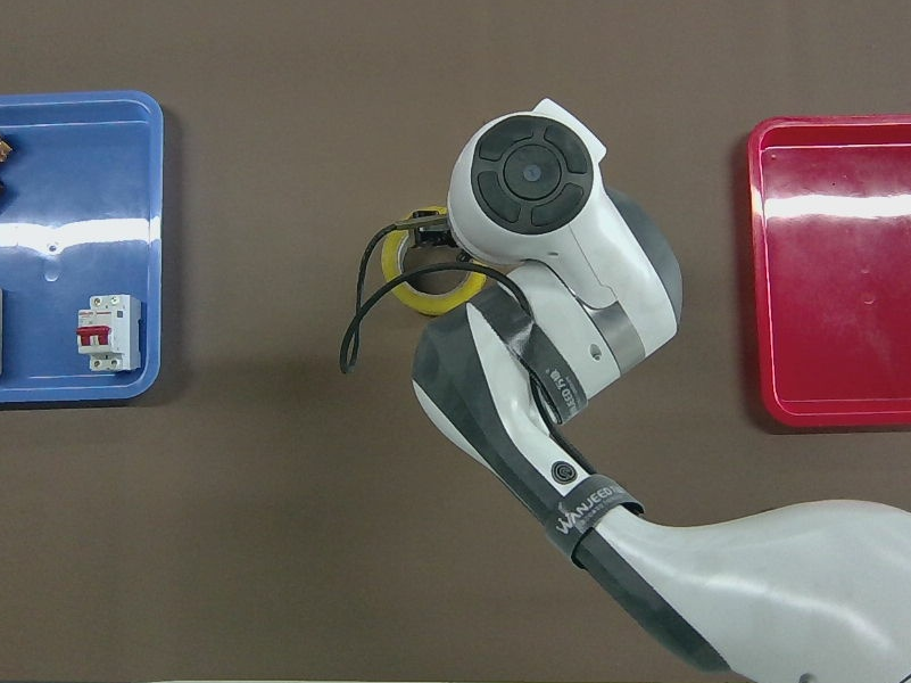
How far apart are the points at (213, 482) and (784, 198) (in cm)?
69.8
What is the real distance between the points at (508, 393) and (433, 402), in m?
0.049
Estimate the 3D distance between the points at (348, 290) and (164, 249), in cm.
20.0
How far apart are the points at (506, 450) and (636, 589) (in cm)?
10.1
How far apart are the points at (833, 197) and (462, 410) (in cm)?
59.8
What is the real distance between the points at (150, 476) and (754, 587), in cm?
67.0
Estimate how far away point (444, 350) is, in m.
0.468
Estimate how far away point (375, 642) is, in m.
0.815
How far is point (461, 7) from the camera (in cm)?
89.1
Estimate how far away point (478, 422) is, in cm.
45.3
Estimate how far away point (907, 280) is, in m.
0.853
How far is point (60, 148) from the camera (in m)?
0.877
